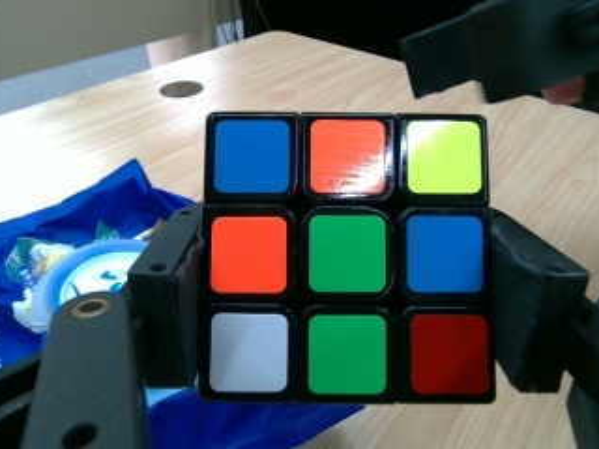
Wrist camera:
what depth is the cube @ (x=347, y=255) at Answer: 3.3 in
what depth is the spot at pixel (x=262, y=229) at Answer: 3.4 in
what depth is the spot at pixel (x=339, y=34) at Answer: 47.1 in
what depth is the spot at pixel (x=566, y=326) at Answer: 2.8 in
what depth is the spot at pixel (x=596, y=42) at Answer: 4.4 in
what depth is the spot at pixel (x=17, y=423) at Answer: 2.4 in
